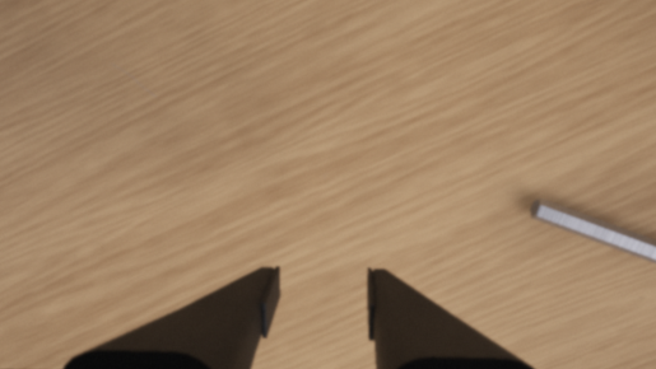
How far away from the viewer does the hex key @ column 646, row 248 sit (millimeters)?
Depth: 139 mm.
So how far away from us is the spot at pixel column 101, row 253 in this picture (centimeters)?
16.0 cm or so.
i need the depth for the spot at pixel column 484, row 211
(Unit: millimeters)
I'd estimate 147 mm.
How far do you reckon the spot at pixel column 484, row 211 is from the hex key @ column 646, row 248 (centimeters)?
My estimate is 5.2 cm.
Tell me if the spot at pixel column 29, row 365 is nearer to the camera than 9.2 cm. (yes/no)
no
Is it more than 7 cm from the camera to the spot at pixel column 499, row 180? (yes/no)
yes
